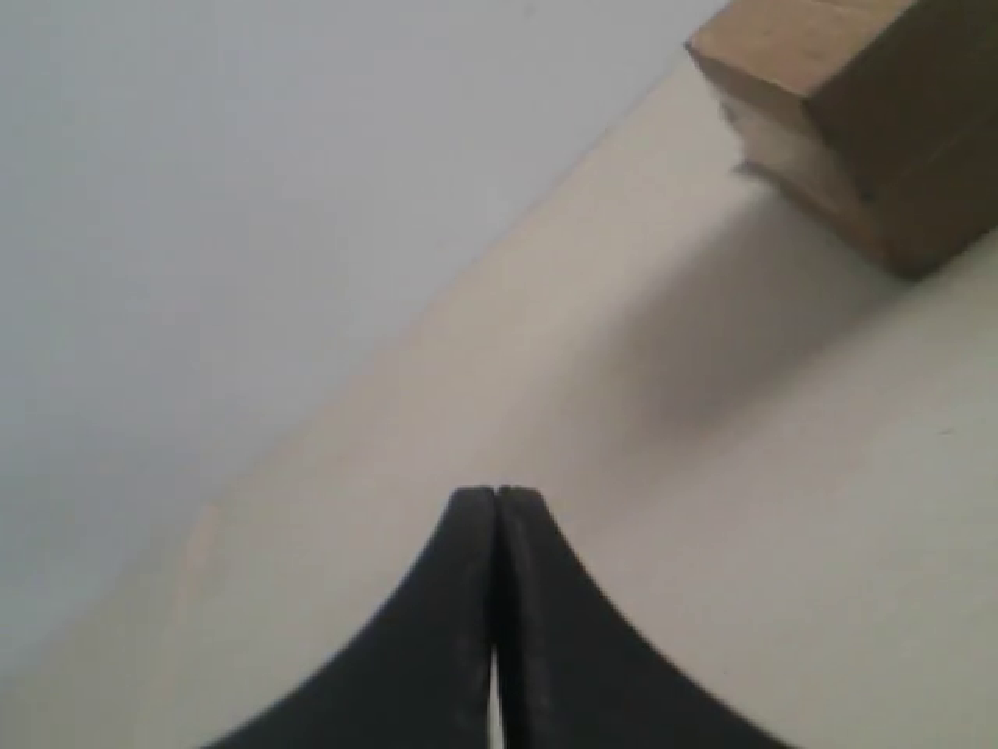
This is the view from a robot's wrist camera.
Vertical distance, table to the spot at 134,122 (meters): 0.267
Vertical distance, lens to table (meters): 0.251
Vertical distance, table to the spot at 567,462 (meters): 0.000
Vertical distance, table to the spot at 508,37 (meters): 0.116
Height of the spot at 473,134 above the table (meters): 0.080
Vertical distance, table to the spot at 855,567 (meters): 0.000
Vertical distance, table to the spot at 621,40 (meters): 0.048
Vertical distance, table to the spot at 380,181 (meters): 0.107
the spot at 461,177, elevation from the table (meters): 0.060
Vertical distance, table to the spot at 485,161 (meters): 0.056
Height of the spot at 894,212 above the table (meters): 0.040
